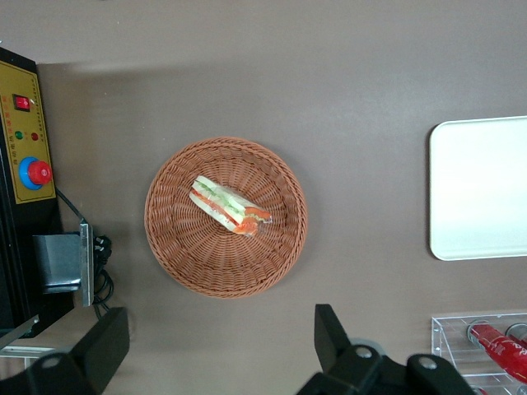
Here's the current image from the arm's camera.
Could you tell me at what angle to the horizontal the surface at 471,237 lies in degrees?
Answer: 0 deg.
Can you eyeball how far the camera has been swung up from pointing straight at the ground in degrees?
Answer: 7 deg.
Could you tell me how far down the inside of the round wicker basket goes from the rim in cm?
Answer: 4.0 cm.
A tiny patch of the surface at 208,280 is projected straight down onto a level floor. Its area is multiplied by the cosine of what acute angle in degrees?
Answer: 50 deg.
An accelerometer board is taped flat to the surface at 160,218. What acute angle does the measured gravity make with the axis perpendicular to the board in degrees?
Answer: 49 deg.
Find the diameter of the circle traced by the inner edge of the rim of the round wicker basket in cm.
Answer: 27.3 cm.
